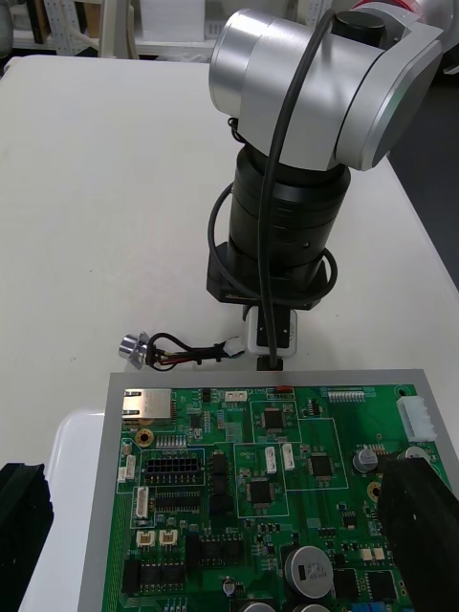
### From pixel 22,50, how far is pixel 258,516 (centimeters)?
316.7

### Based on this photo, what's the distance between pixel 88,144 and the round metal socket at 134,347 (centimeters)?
39.2

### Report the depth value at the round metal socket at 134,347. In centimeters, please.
40.0

